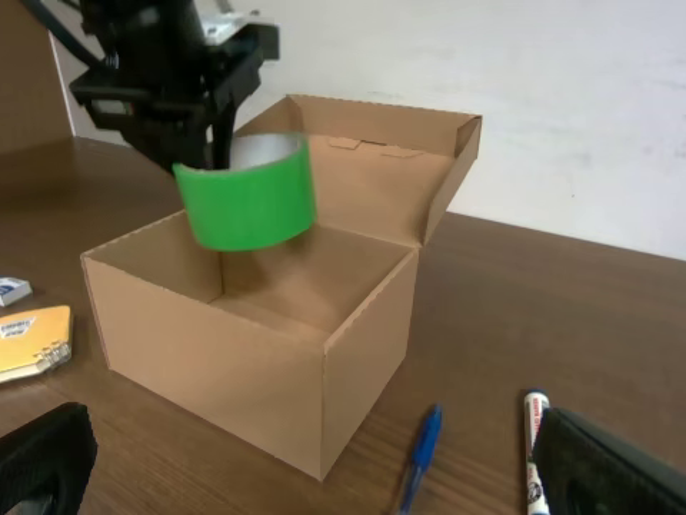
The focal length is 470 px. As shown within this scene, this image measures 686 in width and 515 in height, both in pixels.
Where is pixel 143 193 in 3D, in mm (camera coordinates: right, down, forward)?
(-300, -96, 680)

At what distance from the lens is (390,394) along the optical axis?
343 millimetres

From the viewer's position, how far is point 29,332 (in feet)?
1.193

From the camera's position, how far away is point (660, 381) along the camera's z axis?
366mm

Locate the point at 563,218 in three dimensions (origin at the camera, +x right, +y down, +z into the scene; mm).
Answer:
(267, -48, 578)

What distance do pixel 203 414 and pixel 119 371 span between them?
87 millimetres

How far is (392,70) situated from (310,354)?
470 mm

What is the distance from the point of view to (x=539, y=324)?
0.425 metres

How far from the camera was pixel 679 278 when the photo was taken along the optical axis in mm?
504

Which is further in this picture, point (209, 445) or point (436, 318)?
point (436, 318)

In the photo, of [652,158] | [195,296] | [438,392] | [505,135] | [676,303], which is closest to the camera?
[438,392]

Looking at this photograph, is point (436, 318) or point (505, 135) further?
point (505, 135)

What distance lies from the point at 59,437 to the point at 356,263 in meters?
0.286

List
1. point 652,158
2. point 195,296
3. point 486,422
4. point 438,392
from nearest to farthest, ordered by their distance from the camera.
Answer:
point 486,422
point 438,392
point 195,296
point 652,158

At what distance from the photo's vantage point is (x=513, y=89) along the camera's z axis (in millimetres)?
541

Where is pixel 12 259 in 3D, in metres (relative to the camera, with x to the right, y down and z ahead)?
(-0.372, 0.002, 0.496)

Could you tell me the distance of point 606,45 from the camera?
48.5cm

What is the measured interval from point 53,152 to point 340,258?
77.0 cm

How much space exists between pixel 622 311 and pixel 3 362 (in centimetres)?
53.1

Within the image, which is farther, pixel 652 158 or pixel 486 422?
pixel 652 158

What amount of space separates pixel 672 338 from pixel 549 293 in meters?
0.104

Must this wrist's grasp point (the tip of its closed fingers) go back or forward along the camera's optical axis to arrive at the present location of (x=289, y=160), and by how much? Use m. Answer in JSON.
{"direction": "forward", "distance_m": 0.183}

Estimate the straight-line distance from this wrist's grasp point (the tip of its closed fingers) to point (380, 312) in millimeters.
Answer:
197

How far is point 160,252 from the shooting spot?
0.366 m

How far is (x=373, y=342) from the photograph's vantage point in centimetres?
29.2

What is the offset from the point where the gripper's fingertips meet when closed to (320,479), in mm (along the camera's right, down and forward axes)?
(-8, 99, 182)

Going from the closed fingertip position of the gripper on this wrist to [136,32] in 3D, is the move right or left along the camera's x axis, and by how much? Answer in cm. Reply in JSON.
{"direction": "left", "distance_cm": 9.8}
